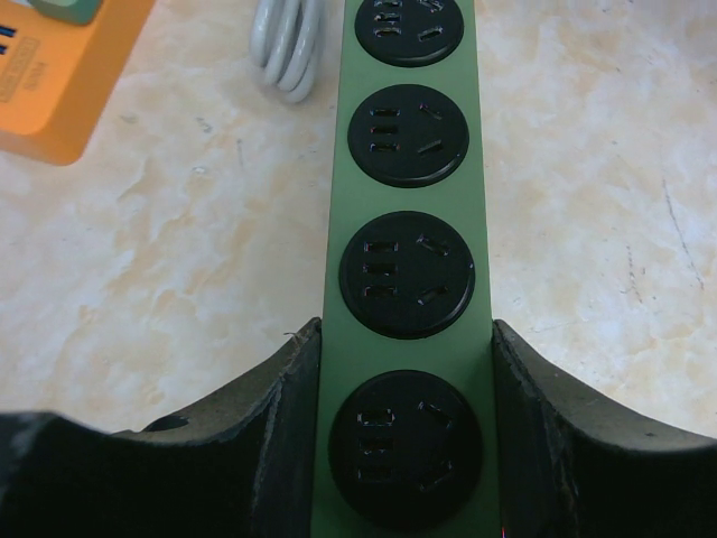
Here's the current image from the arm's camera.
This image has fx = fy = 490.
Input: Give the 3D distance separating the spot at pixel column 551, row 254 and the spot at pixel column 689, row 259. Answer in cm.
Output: 8.3
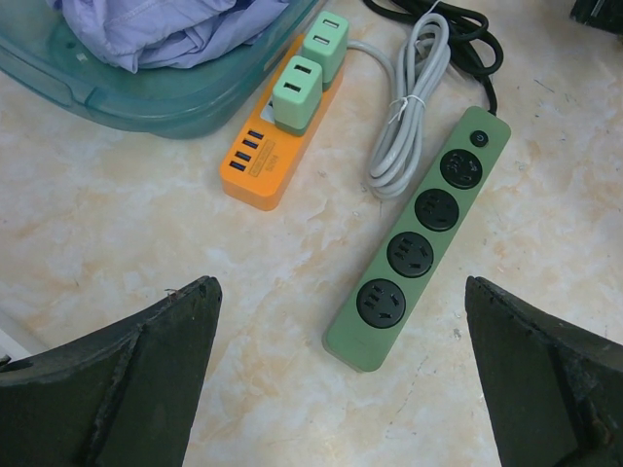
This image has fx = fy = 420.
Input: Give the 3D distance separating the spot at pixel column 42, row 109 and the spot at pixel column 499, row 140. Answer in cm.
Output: 39.4
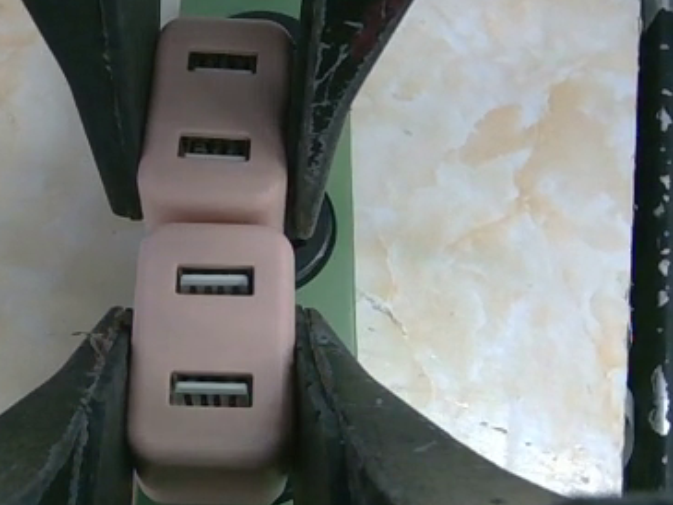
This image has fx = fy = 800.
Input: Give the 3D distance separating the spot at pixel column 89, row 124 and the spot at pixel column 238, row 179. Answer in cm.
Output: 2.6
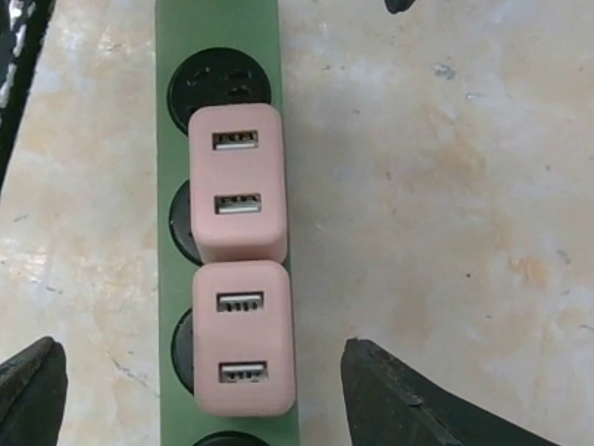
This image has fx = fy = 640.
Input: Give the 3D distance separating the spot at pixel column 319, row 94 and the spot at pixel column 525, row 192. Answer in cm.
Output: 8.8
